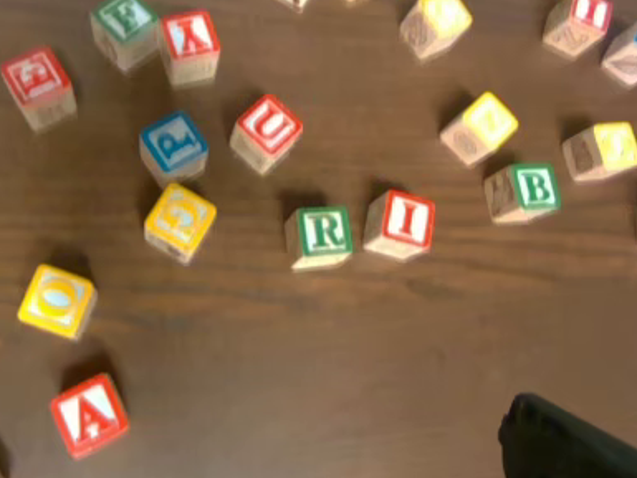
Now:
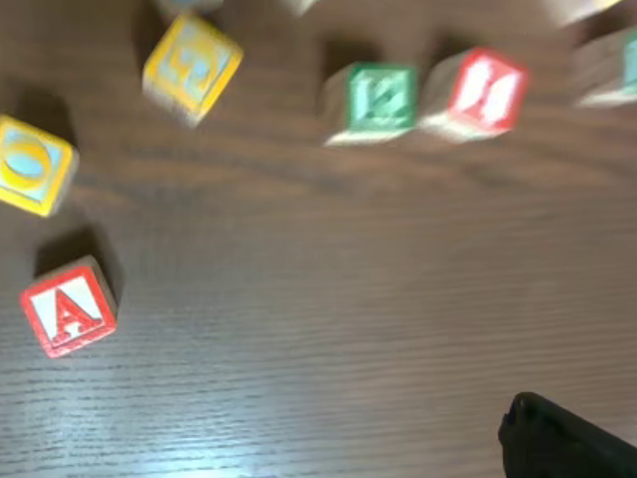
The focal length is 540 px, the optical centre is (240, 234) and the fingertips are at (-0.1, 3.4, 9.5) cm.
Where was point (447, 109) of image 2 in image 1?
[380, 236]
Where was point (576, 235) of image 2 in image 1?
[516, 331]
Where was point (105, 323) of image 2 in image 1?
[119, 424]
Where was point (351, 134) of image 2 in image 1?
[306, 261]
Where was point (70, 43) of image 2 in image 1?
[90, 212]
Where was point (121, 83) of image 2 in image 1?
[129, 238]
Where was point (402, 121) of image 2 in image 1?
[344, 247]
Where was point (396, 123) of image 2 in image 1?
[339, 249]
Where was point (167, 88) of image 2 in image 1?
[163, 237]
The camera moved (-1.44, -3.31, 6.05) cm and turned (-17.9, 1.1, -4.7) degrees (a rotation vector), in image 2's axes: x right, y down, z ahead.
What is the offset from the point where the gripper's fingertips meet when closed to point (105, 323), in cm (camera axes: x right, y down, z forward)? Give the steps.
In image 1: (119, 424)
Lens distortion: small
Corrected for the turn = (119, 424) rotated by (17.9, -1.1, 4.7) degrees = (107, 238)
Parallax in y = 238 − 323 = -85 px
Pixels from centre = 238 − 234 = 4 px
Depth = (focal length × move down − pixels from centre × move ahead) ÷ parallax = (540 × (-3.31) − 4 × 6.05) ÷ (-85) = (-1787.4 − 24.2) ÷ (-85) = -1811.6 ÷ (-85) = 21.3 cm
Right of the camera = (x − centre x) × depth ÷ focal length = (105 − 240) × 21.3 ÷ 540 = -5.3 cm
Down from the camera = (y − centre y) × depth ÷ focal length = (323 − 234) × 21.3 ÷ 540 = 3.5 cm
Offset = (right, down, depth) − fingertips = (-5.3, 3.5, 21.3) − (-0.1, 3.4, 9.5) = (-5.2, 0.1, 11.8) cm
Between the fingers? no
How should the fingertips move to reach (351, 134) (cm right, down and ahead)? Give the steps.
In image 1: (306, 261)
Lens distortion: small
Corrected for the turn = (306, 261) rotated by (17.9, -1.1, 4.7) degrees = (302, 94)
Parallax in x = 302 − 351 = -49 px
Pixels from centre = 302 − 240 = 62 px
Depth = (focal length × move right − pixels from centre × move ahead) ÷ parallax = (540 × (-1.44) − 62 × 6.05) ÷ (-49) = (-777.6 − 375.1) ÷ (-49) = -1152.7 ÷ (-49) = 23.5 cm
Right of the camera = (x − centre x) × depth ÷ focal length = (351 − 240) × 23.5 ÷ 540 = 4.8 cm
Down from the camera = (y − centre y) × depth ÷ focal length = (134 − 234) × 23.5 ÷ 540 = -4.4 cm
Offset = (right, down, depth) − fingertips = (4.8, -4.4, 23.5) − (-0.1, 3.4, 9.5) = (4.9, -7.8, 14.0) cm
Between the fingers? no
